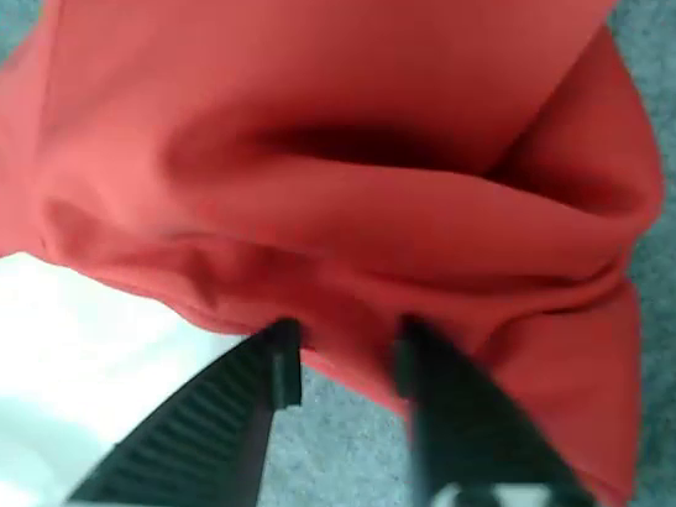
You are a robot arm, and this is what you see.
Could you estimate how far the point at column 315, row 345 is from the camera? -> About 5.4 in
The point at column 174, row 465 closer than the point at column 456, row 377? -> Yep
What distance is the point at column 509, row 481 from the camera at? -> About 3.2 in
The point at column 499, row 339 or the point at column 483, row 393, farther from camera? -> The point at column 499, row 339
What is the true 3D distance from the point at column 499, row 339 to the point at column 315, row 345? -> About 1.8 in
What's the depth to the point at column 312, row 481? -> About 7.4 in
